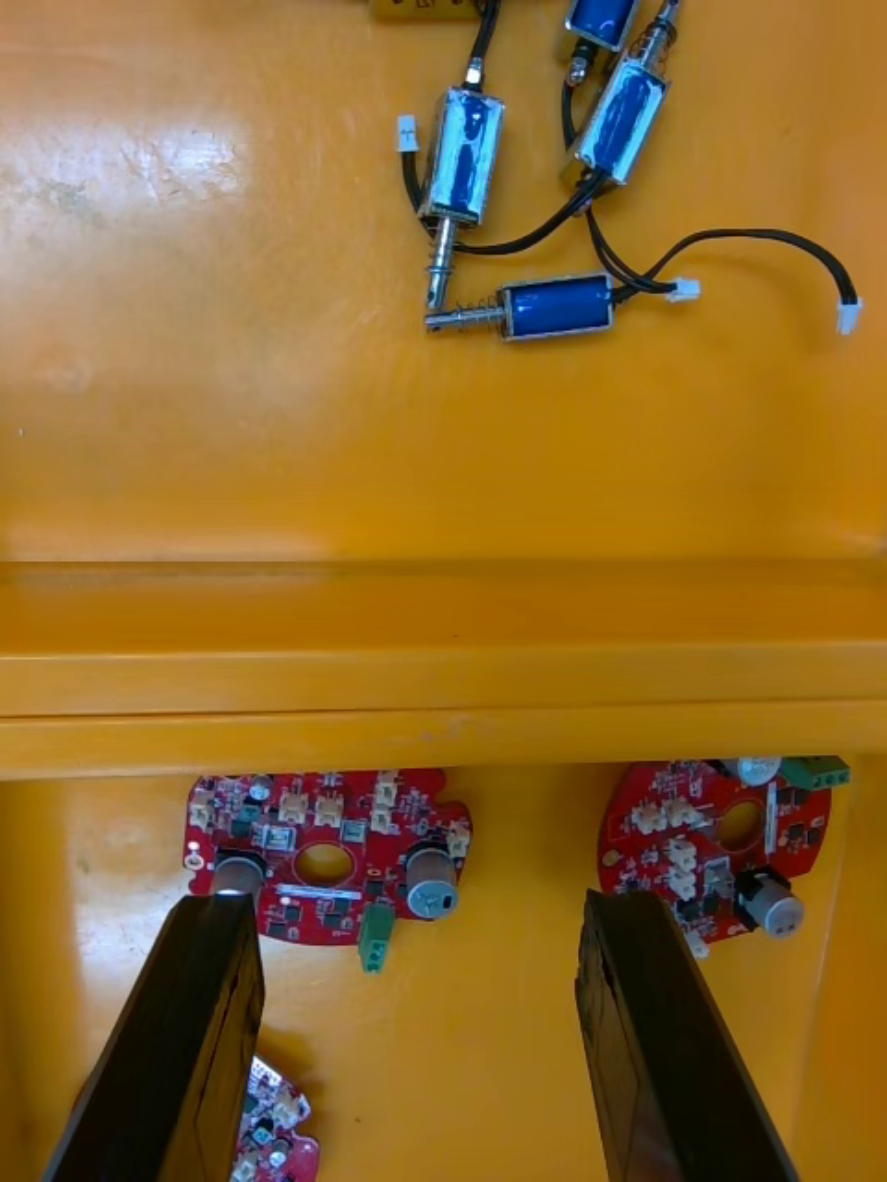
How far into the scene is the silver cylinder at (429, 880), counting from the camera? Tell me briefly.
Somewhere near 226 mm.
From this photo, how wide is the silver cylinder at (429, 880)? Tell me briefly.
Maybe 15 mm.
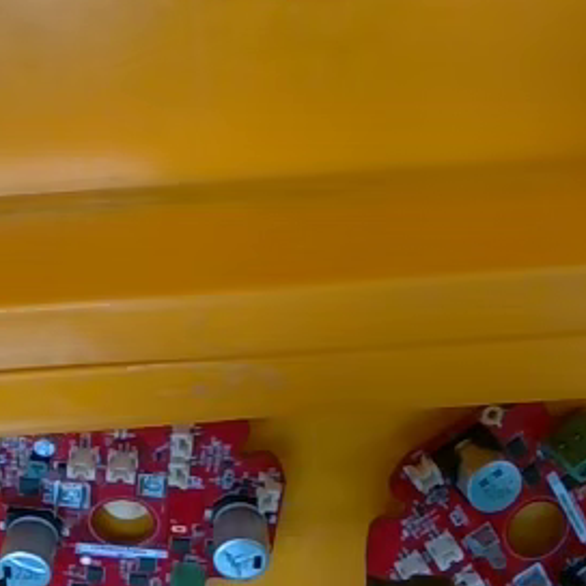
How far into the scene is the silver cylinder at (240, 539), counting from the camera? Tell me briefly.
Somewhere near 234 mm.
